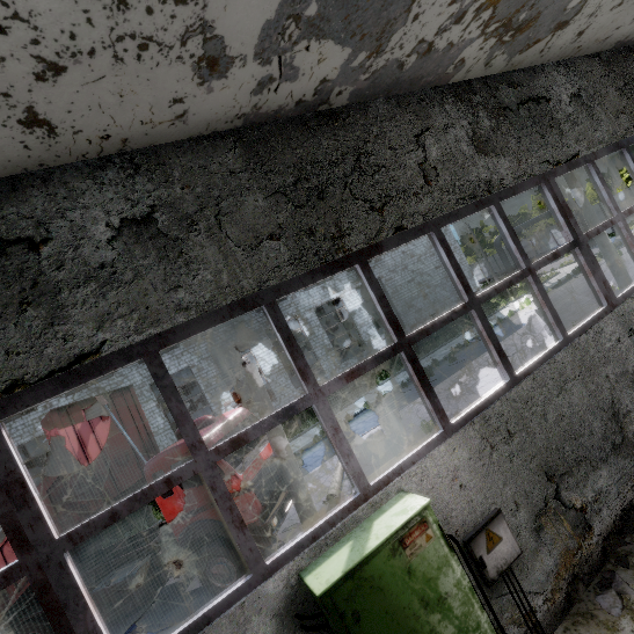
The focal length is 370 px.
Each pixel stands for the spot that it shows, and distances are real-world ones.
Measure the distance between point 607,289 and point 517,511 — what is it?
407cm

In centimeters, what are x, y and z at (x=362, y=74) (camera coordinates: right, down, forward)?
(53, -284, 457)

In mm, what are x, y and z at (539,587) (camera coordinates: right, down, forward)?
(2665, 3243, 4299)

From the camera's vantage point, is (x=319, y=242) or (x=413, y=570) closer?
(x=413, y=570)

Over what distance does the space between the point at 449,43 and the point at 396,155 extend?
1.41 metres

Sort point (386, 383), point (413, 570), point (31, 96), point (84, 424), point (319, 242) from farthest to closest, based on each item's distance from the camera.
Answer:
point (386, 383), point (84, 424), point (319, 242), point (413, 570), point (31, 96)

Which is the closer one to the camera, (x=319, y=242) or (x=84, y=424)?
(x=319, y=242)

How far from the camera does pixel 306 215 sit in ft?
14.3

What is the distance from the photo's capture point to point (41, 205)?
3.36 metres

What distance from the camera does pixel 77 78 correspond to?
112 inches

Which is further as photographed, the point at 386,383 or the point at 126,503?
the point at 386,383

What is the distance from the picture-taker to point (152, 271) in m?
3.57

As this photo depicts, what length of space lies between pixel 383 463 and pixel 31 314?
10723 millimetres

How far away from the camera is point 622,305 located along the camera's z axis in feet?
20.3

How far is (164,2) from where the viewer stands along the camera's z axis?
2.67 metres

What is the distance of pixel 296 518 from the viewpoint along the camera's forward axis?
10707 millimetres

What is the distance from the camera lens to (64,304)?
10.6 feet

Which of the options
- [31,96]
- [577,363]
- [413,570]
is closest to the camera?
[31,96]

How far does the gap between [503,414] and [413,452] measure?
4.70 ft

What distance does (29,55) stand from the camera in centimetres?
253

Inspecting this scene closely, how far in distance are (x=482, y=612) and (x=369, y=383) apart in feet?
70.8

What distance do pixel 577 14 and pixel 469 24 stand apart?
8.32ft

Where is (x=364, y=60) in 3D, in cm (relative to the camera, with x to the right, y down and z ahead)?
(53, -286, 435)
